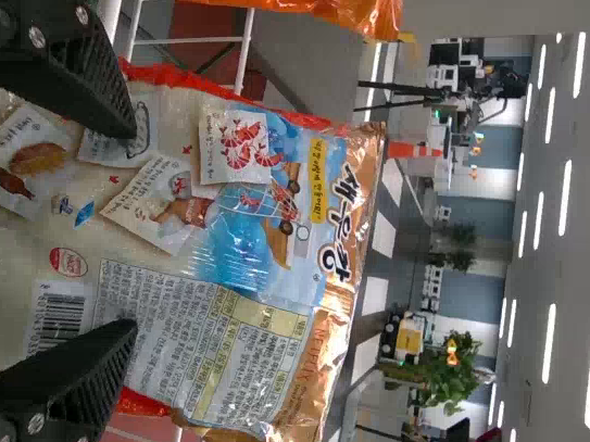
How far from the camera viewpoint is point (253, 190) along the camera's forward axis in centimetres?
16.4

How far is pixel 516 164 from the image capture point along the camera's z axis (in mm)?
7607

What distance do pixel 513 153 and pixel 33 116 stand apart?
8.564 meters

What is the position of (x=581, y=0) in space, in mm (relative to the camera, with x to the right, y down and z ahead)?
(927, -715, 1378)

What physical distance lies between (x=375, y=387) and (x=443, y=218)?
11.789 ft

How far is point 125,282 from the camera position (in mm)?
154

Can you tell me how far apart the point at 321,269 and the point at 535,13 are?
5.667 ft

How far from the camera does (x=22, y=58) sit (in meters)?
0.109

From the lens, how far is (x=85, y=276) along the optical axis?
15.4 cm

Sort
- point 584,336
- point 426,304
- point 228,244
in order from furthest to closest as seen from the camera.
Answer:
point 426,304 > point 584,336 > point 228,244

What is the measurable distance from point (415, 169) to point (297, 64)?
5.877 meters

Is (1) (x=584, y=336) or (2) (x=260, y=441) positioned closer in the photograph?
(2) (x=260, y=441)

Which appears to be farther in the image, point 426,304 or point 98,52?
point 426,304

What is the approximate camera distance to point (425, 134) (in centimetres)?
562.2

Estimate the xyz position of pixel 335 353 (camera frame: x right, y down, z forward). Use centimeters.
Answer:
(1.6, 5.4, 17.2)

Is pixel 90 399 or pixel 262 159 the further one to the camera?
pixel 262 159

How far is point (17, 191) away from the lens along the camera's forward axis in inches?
6.00

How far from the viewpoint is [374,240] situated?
5.518m

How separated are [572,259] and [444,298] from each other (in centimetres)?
307.6

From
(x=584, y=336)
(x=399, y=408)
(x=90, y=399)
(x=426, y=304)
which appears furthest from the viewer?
(x=426, y=304)

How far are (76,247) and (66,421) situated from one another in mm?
64

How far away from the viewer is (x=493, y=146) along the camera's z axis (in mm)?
7806

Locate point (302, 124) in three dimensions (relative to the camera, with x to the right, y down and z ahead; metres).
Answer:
(0.003, -0.039, 0.174)
